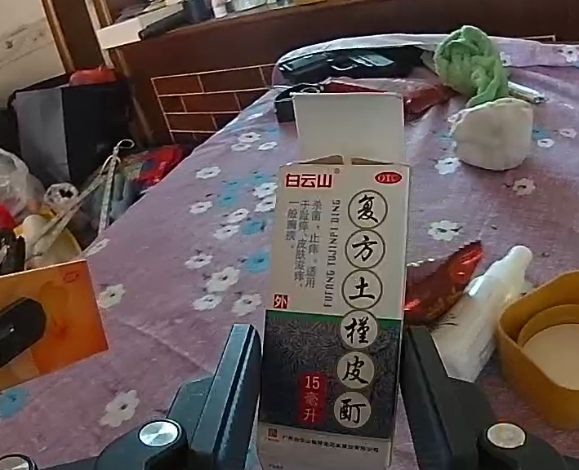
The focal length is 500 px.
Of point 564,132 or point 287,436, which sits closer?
point 287,436

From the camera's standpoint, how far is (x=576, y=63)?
517 mm

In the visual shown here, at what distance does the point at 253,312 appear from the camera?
12.31 inches

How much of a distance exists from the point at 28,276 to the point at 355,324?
0.153 metres

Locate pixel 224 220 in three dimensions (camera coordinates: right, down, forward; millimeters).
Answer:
(-55, -12, 423)

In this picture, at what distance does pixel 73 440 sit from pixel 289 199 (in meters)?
0.218

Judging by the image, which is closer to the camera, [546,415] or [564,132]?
[546,415]

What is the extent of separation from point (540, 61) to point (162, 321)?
0.527 meters

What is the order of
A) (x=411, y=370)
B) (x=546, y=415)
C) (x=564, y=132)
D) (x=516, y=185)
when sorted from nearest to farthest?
(x=411, y=370) < (x=546, y=415) < (x=516, y=185) < (x=564, y=132)

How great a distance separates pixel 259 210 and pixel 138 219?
4.79 inches

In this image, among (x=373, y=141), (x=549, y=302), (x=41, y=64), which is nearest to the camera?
(x=373, y=141)

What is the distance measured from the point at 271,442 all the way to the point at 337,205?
0.062m

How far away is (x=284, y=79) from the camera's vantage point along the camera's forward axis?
70.2cm

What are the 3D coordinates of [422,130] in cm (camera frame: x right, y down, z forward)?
(12.8, -10.0, 46.6)

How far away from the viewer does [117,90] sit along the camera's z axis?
1285 mm

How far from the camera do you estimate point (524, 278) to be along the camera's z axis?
0.270 m

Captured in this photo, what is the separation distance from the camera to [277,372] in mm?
120

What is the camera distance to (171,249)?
40.1cm

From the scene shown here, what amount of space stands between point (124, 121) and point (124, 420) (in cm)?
123.3

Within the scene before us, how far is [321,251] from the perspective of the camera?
122 millimetres

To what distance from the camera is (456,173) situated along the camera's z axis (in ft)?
1.282

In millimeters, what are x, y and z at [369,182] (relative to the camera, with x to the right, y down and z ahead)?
(20, -13, 122)

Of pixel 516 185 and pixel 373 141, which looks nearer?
pixel 373 141
